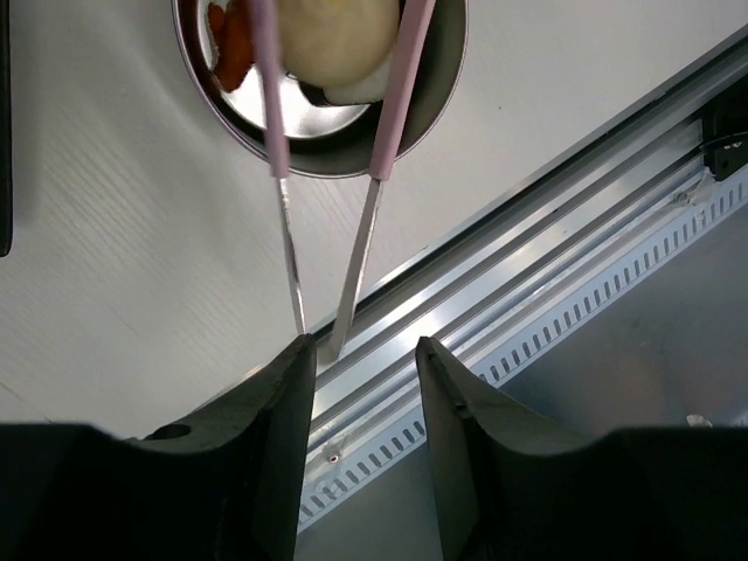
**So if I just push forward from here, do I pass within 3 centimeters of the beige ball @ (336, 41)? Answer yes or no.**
no

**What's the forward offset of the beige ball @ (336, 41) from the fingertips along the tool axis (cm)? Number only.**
9.2

